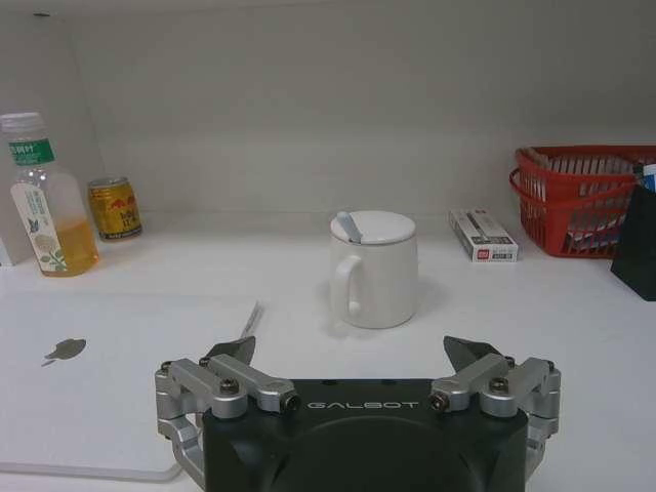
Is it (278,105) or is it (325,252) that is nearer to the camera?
(325,252)

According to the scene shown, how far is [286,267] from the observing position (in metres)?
0.54

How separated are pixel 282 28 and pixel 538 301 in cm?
52.4

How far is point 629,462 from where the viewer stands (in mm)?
263

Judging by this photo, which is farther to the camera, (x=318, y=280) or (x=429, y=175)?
(x=429, y=175)

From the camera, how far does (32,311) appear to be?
0.44 m

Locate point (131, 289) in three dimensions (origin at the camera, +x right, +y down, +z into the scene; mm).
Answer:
(-246, 47, 499)

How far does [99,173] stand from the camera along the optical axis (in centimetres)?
73.9

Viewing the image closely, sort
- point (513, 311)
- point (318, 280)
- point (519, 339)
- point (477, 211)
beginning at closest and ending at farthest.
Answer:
point (519, 339) < point (513, 311) < point (318, 280) < point (477, 211)

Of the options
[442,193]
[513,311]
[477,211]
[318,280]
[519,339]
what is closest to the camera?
[519,339]

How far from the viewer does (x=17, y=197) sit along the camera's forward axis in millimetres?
489

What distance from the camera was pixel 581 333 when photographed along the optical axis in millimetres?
385

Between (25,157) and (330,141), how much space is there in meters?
0.42

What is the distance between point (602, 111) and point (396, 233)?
0.45m

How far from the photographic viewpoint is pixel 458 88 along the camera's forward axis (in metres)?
0.61

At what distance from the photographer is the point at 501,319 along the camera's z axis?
16.26 inches

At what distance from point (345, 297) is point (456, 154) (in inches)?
15.77

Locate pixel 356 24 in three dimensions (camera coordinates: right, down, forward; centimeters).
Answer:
(3.9, -33.7, 59.4)

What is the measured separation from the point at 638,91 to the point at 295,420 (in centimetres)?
70.9

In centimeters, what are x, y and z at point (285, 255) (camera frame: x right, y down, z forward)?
(-6.2, 0.5, 57.0)

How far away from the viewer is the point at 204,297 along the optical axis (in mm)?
446

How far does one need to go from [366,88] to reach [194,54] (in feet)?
0.92

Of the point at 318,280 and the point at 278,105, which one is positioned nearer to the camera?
the point at 318,280
